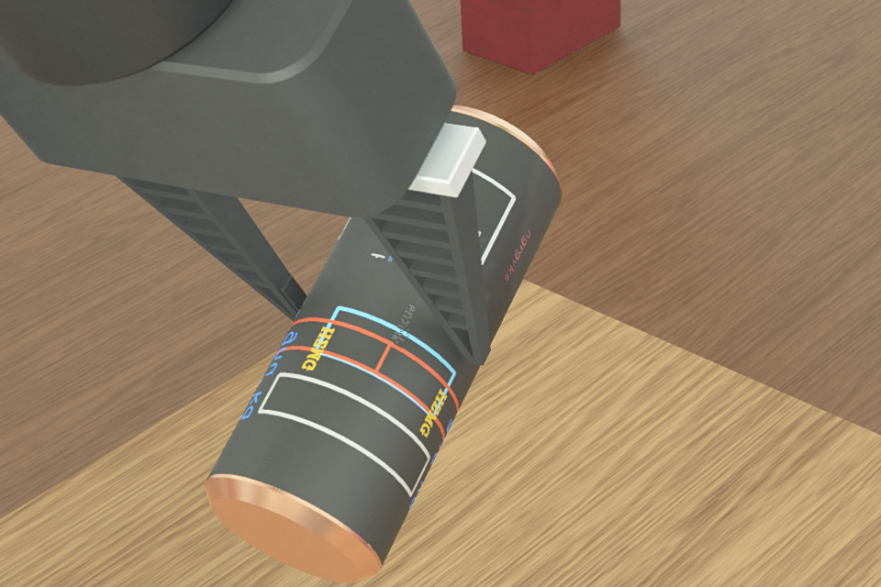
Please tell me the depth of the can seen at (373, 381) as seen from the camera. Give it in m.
0.479 metres.
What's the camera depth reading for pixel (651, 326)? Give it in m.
2.534 metres.
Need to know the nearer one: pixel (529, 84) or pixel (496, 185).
Pixel (496, 185).
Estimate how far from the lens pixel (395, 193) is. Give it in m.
0.400 metres.
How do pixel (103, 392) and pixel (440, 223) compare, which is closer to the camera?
Pixel (440, 223).
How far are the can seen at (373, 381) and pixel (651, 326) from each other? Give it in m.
2.080 metres.
